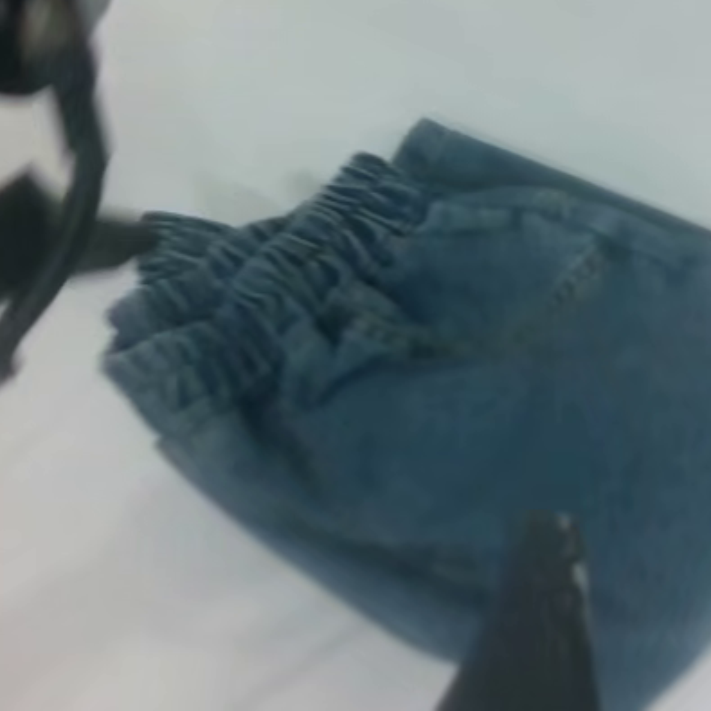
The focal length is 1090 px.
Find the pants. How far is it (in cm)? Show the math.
Pixel: (609, 387)
Edges: (410, 640), (580, 179)
Size in the image = sqrt((580 - 410)^2 + (640 - 179)^2) = 491 px
Physical size ≈ 21.9 cm
Depth = focal length * physical size / size in the image = 1090 * 21.9 / 491 = 48.6 cm
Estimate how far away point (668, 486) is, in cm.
44.2
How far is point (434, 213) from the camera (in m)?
0.517
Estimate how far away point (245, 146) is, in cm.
59.6
